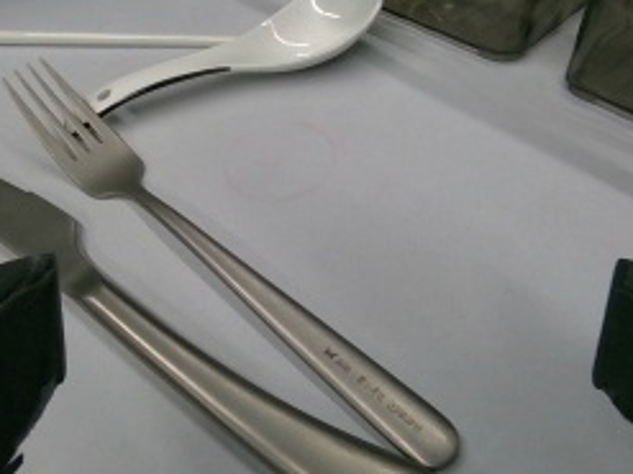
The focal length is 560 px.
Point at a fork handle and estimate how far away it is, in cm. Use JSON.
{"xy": [421, 431], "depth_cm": 12.7}
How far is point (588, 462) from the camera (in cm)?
11.9
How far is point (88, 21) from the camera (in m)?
0.274
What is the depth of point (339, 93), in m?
0.208
